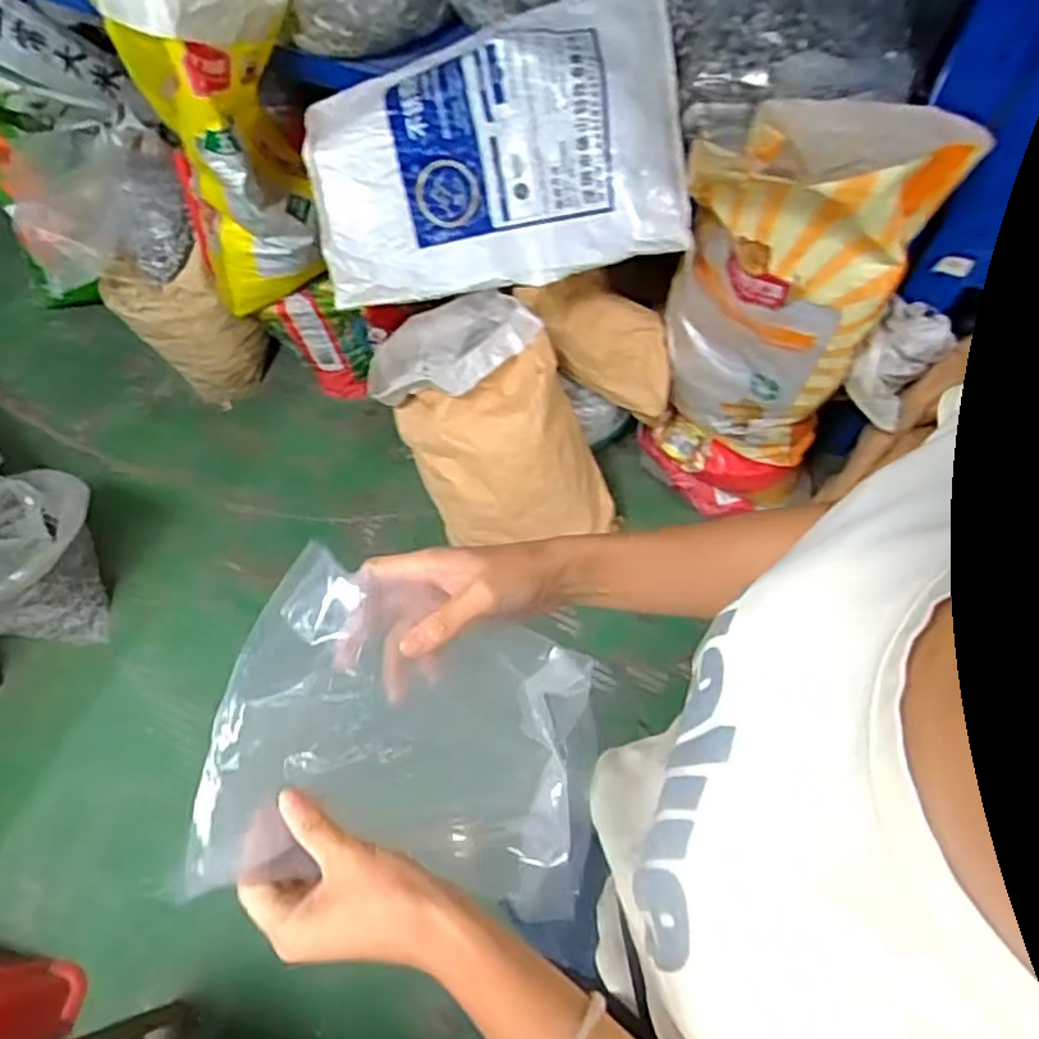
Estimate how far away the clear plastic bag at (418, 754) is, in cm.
43.0
